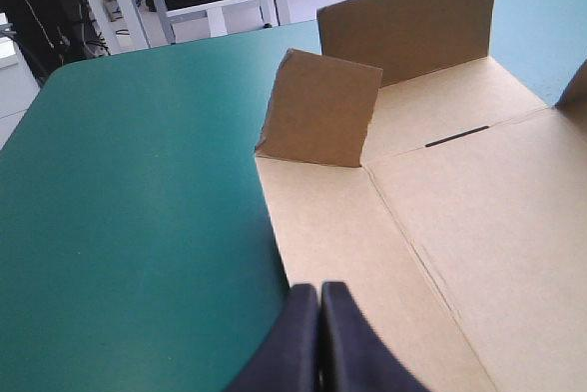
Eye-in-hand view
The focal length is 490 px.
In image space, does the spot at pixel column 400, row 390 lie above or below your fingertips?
Below
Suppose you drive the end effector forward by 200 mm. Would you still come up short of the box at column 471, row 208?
Yes
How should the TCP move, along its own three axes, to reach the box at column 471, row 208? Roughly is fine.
Right: 117 mm, down: 72 mm and forward: 237 mm
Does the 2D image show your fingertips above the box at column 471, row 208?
No
